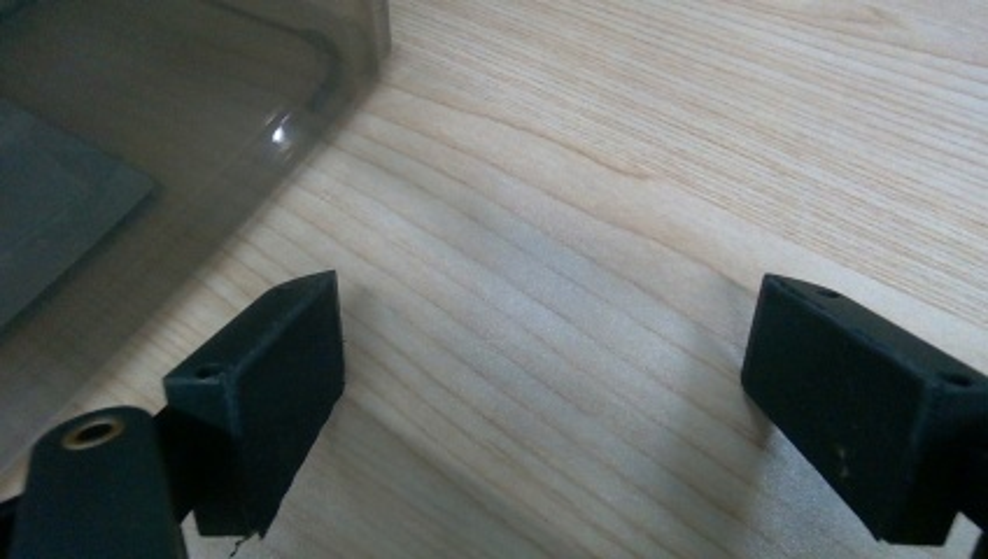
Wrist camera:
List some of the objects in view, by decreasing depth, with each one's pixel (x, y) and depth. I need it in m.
- clear plastic container: [138, 136]; 0.130 m
- dark gray flat object: [59, 194]; 0.122 m

